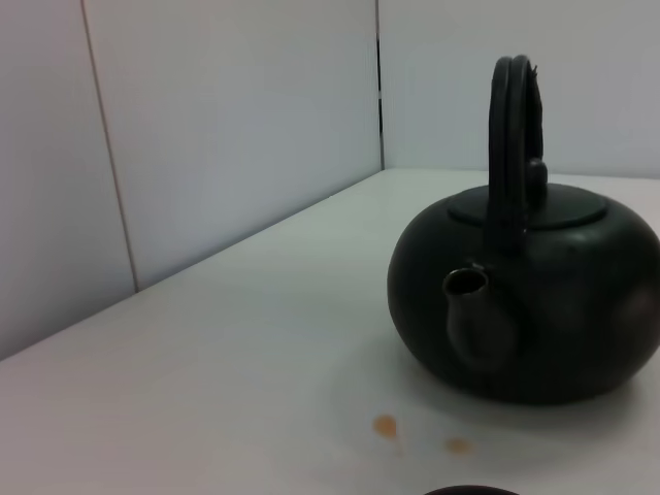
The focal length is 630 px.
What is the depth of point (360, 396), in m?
0.322
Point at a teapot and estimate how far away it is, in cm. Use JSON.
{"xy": [537, 298], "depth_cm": 26.5}
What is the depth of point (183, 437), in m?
0.303
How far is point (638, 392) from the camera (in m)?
0.307
